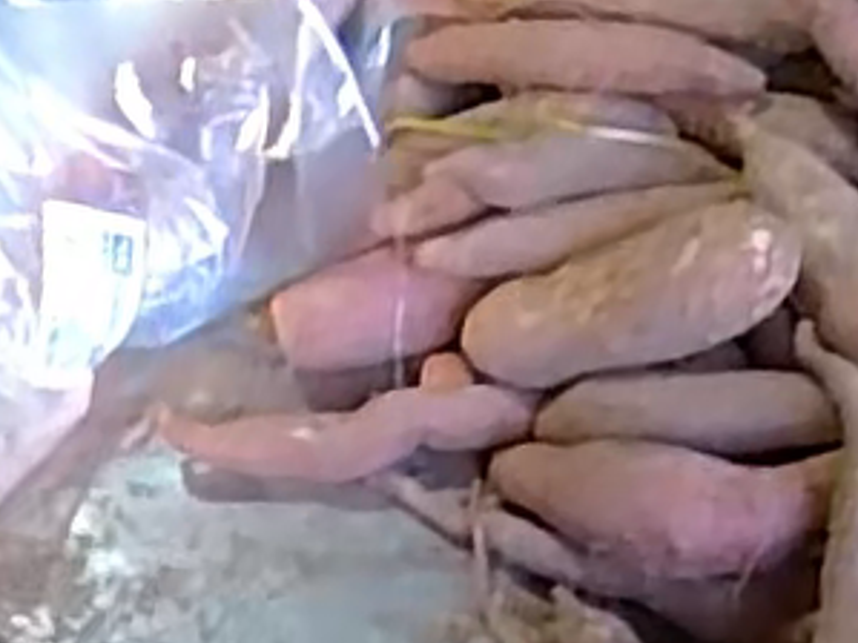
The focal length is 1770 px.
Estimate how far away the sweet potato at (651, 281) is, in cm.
57.2
